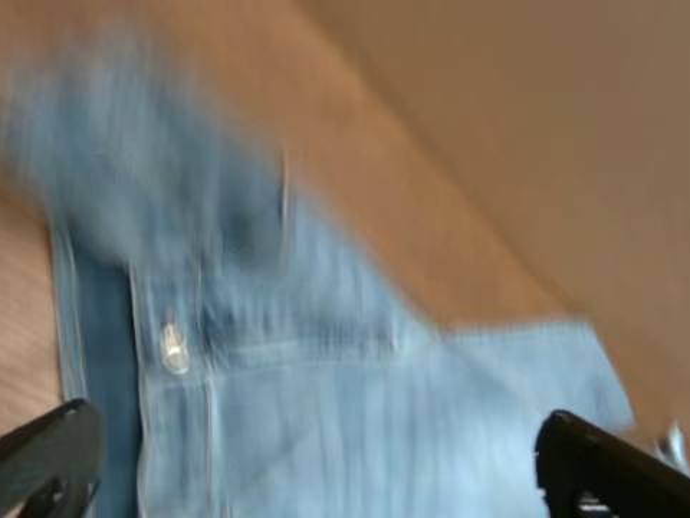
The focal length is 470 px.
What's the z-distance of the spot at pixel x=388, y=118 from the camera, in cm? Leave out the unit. 49.2
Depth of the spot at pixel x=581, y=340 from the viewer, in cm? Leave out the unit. 67.2
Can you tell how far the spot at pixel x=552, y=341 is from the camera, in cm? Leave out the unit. 61.9
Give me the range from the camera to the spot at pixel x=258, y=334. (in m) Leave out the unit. 0.337
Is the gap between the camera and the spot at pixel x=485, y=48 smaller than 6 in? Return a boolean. False
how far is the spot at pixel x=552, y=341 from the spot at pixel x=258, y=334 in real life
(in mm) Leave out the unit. 440
